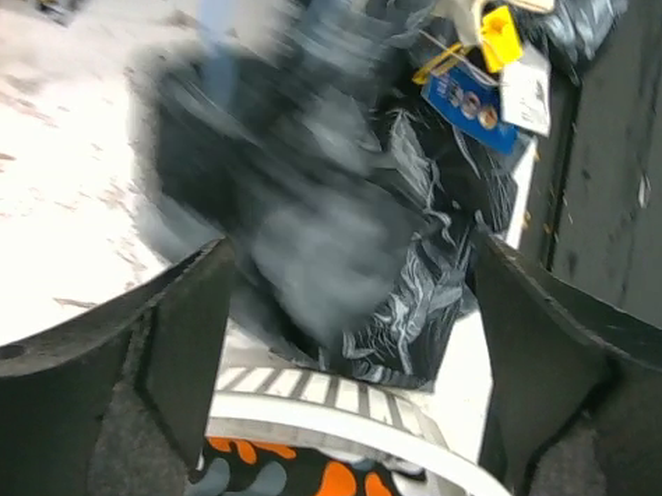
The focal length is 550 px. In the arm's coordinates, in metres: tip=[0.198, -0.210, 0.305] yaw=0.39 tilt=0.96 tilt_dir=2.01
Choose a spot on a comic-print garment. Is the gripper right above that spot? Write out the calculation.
Comic-print garment: at (250, 478)
Spot straight below the gripper: (381, 232)
Gap right in the picture ≈ -0.088 m
Gap up in the picture ≈ -0.167 m
Picture right, in the arm's axes = (cos(yaw), sin(yaw)) = (cos(0.39), sin(0.39)) = (0.925, 0.380)
Picture up, in the arm's axes = (-sin(yaw), cos(yaw)) = (-0.380, 0.925)
Move = gap right · picture right + gap up · picture up = -0.088 · (0.925, 0.380) + (-0.167) · (-0.380, 0.925) = (-0.018, -0.188) m
Goal = tip + move = (0.198, -0.210) + (-0.018, -0.188) = (0.180, -0.398) m
Length of the move = √((-0.018)² + (-0.188)²) = 0.189 m
Lined up (within 0.02 m)? 0.189 ≥ 0.02, so no
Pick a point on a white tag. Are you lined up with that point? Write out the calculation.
White tag: at (524, 77)
Spot straight below the gripper: (381, 232)
Gap right in the picture ≈ 0.116 m
Gap up in the picture ≈ 0.123 m
Picture right, in the arm's axes = (cos(yaw), sin(yaw)) = (cos(0.39), sin(0.39)) = (0.925, 0.380)
Picture up, in the arm's axes = (-sin(yaw), cos(yaw)) = (-0.380, 0.925)
Move = gap right · picture right + gap up · picture up = 0.116 · (0.925, 0.380) + 0.123 · (-0.380, 0.925) = (0.061, 0.158) m
Goal = tip + move = (0.198, -0.210) + (0.061, 0.158) = (0.259, -0.052) m
Length of the move = √(0.061² + 0.158²) = 0.169 m
Lined up (within 0.02 m)? 0.169 ≥ 0.02, so no
